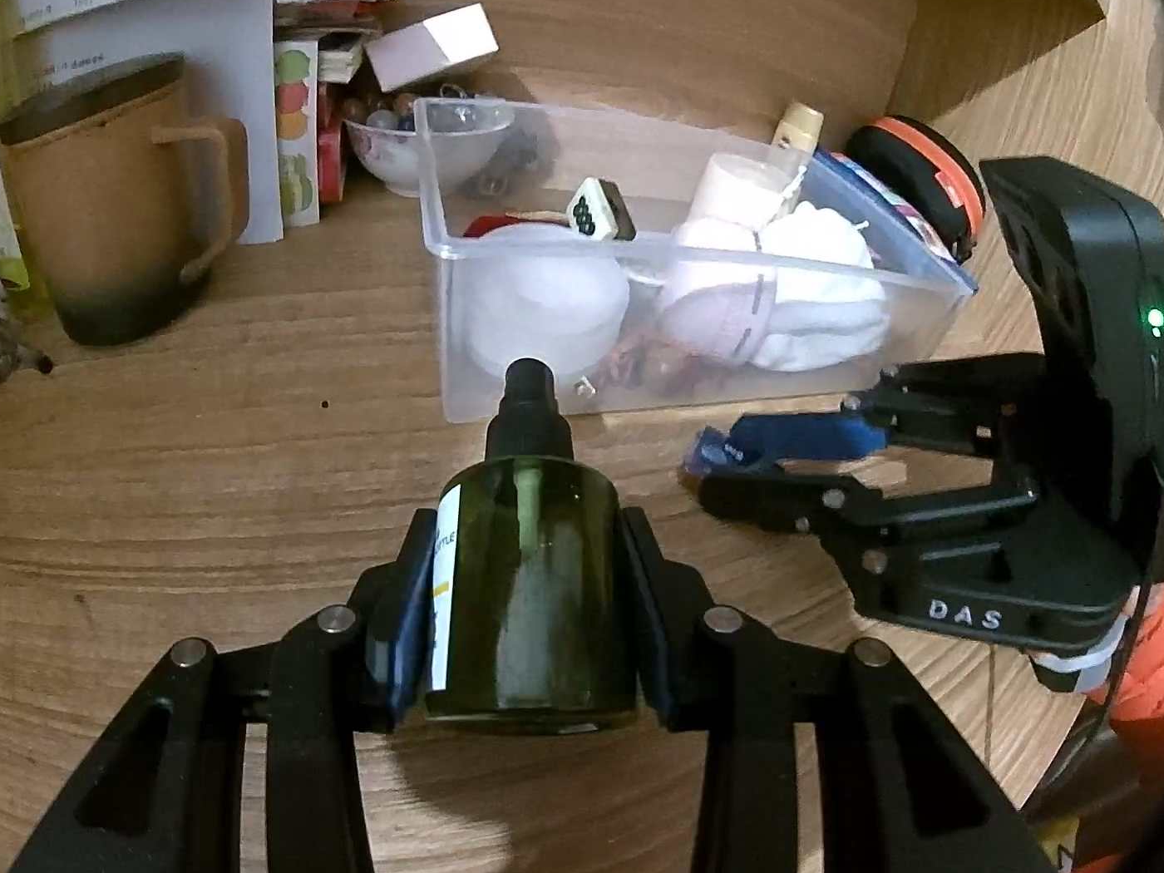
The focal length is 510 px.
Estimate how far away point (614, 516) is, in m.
0.10
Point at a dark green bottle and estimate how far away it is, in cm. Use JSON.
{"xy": [530, 649], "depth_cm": 7.6}
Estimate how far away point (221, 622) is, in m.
0.11
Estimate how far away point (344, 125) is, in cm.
25.1
